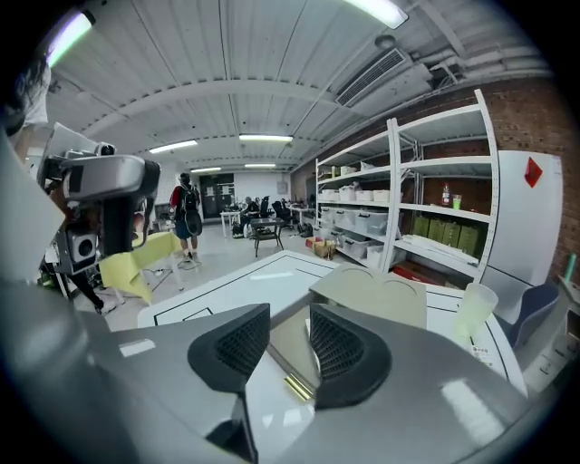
(1) Give me the direct distance from the surface at (x=268, y=236) to the surface at (x=362, y=150). (in m) Reply in plain English.
Solution: 2.24 m or so.
(2) Give me the direct distance from the surface at (x=232, y=171) to the surface at (x=197, y=142). (in m) Reply in plain English.
Solution: 2.85 m or so.
(3) Give me the direct distance from the surface at (x=342, y=140) to the surface at (x=230, y=192). (in m) Reply in plain English.
Solution: 4.51 m or so.
(4) Is the surface at (x=230, y=192) farther from the camera than the surface at (x=308, y=196), or is it the other way around? Reply in plain English.
Solution: Farther: the surface at (x=230, y=192)
(5) Tell me how far into the scene the surface at (x=362, y=150) sits, measured from the camera. (in m) Reply in plain English.
Solution: Approximately 1.81 m.
(6) The surface at (x=268, y=236) or the surface at (x=232, y=171), which one's closer? Reply in plain English.
Solution: It looks like the surface at (x=268, y=236) is nearer.
(7) The surface at (x=342, y=140) — depth? (in m) Reply in plain English.
Solution: It's 2.77 m away.
(8) More than 4 m between the camera and the surface at (x=197, y=142)?
Solution: No.
